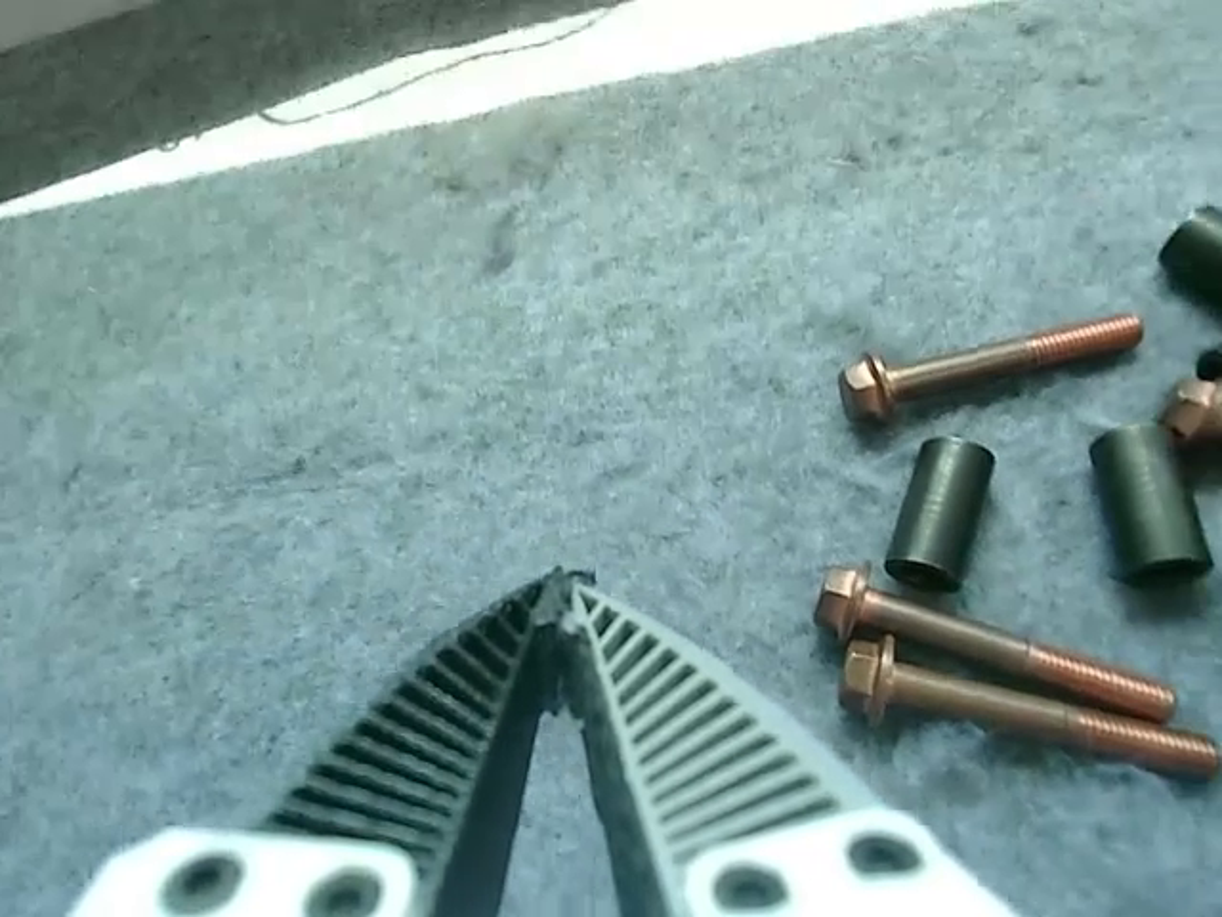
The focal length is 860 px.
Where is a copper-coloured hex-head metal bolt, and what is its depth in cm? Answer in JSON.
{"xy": [875, 386], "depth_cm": 21.9}
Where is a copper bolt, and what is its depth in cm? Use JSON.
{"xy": [875, 682], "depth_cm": 18.6}
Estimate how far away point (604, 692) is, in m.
0.106
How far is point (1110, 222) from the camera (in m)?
0.240
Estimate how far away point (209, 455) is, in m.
0.284
